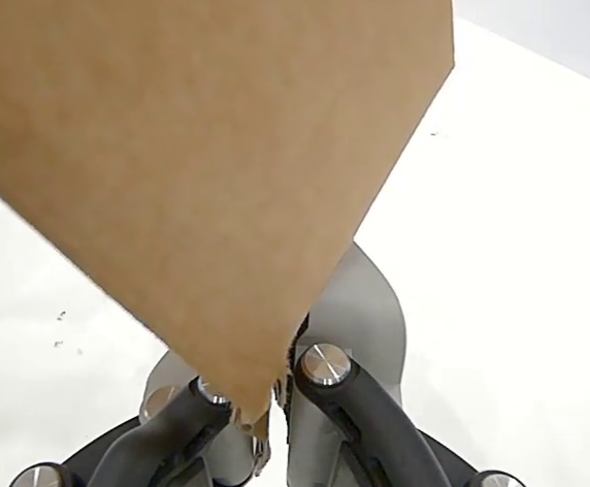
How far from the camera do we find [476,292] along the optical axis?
295 millimetres

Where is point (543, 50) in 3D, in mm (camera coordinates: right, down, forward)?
(734, -570, 1490)

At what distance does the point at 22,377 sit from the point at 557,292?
32.9cm

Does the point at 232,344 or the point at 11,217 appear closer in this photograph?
the point at 232,344

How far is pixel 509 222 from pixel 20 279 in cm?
34.1

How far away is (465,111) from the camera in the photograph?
15.43 inches

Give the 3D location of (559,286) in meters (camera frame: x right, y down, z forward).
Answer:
(0.152, 0.029, 0.289)

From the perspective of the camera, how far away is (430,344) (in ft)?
0.917

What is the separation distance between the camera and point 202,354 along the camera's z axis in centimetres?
7.2

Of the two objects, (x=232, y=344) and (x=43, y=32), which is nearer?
(x=43, y=32)

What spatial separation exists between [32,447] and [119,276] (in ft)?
0.911

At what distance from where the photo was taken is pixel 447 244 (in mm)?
319

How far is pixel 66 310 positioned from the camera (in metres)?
0.331

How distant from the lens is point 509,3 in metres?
1.666

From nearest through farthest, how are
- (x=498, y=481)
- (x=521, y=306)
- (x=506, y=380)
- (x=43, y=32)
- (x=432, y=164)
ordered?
(x=43, y=32), (x=498, y=481), (x=506, y=380), (x=521, y=306), (x=432, y=164)

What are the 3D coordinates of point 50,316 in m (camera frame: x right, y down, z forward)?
(-0.169, 0.053, 0.330)

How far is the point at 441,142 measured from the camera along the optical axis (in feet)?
1.233

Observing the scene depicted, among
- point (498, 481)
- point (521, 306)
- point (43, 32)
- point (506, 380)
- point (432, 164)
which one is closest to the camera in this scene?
point (43, 32)

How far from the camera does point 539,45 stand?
59.17 inches

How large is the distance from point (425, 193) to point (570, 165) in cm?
10.5

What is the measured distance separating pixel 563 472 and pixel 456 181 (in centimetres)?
19.2

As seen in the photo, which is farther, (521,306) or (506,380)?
(521,306)
